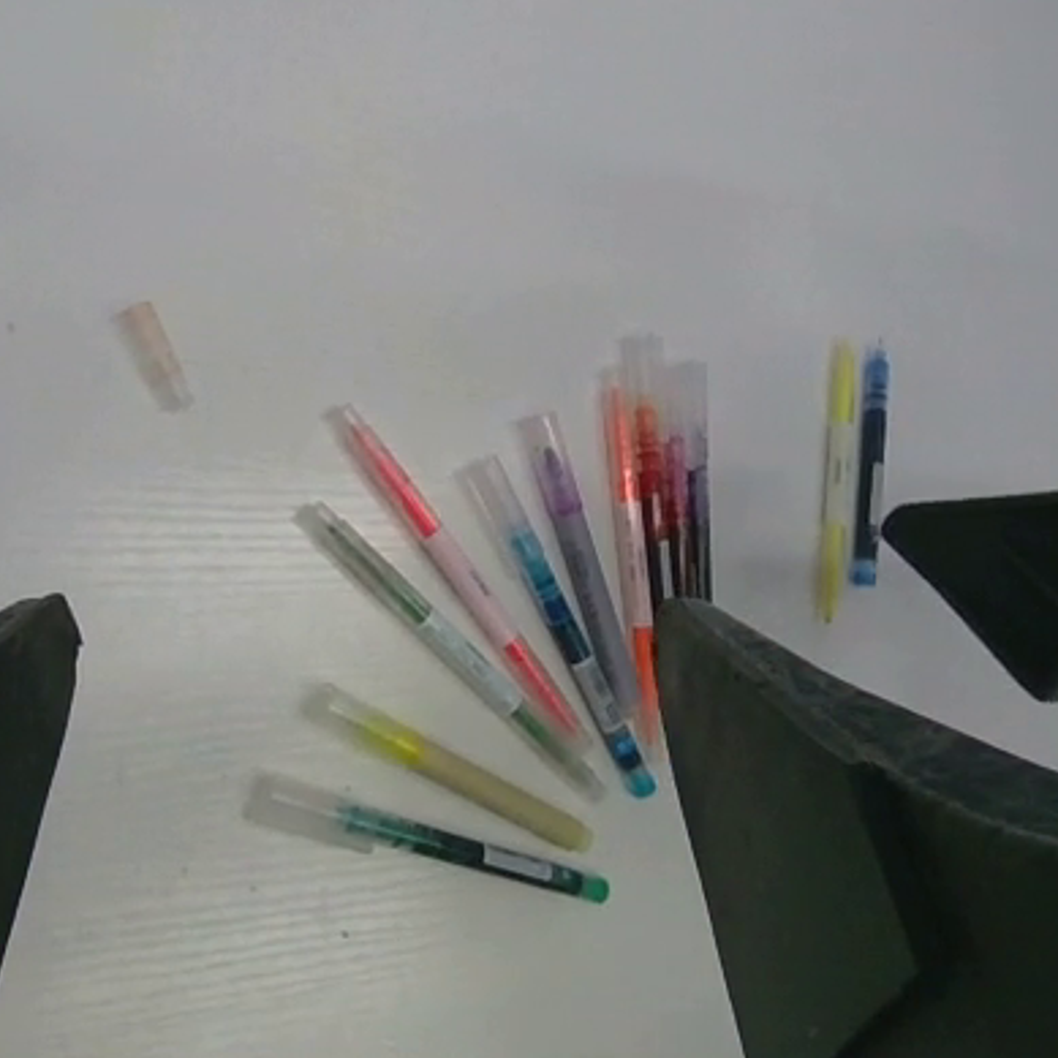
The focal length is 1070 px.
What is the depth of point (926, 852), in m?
0.07
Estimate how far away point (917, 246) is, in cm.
54.6
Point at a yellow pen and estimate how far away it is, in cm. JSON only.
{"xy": [327, 705], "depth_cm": 33.9}
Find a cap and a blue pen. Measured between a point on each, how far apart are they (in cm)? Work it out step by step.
Cap: at (292, 806), depth: about 32.8 cm
Blue pen: at (485, 480), depth: about 38.2 cm
Gap across the image: about 12.0 cm
Depth gap = 38.2 - 32.8 = 5.4 cm
Total distance = sqrt(gap across the image^2 + depth gap^2) = sqrt(12.0^2 + 5.4^2) = 13.2 cm
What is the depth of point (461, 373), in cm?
38.3
